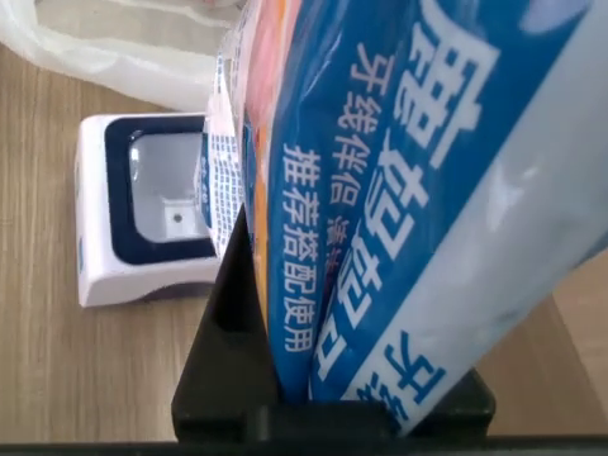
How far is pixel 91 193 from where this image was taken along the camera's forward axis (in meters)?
0.192

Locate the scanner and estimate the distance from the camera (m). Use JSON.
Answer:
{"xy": [146, 208], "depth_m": 0.194}

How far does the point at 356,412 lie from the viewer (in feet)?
0.203

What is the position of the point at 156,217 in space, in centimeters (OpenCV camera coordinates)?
(-7.1, -0.5, 19.4)

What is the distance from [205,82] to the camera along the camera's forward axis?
0.257m

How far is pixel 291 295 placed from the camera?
0.209ft

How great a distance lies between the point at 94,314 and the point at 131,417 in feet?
0.187

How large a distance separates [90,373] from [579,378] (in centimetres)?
37.9

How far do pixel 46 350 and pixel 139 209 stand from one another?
8.9 cm

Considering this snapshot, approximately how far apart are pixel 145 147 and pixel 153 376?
0.122 m

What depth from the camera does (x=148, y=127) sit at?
0.213m

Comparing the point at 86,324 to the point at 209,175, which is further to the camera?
the point at 86,324

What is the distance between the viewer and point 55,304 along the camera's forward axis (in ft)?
0.687

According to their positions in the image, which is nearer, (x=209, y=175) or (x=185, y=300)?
(x=209, y=175)

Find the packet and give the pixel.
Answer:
(393, 202)

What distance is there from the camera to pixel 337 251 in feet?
0.204

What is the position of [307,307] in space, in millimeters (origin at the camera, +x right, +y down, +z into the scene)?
(0, 12, 65)

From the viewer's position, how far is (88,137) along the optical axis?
0.205m
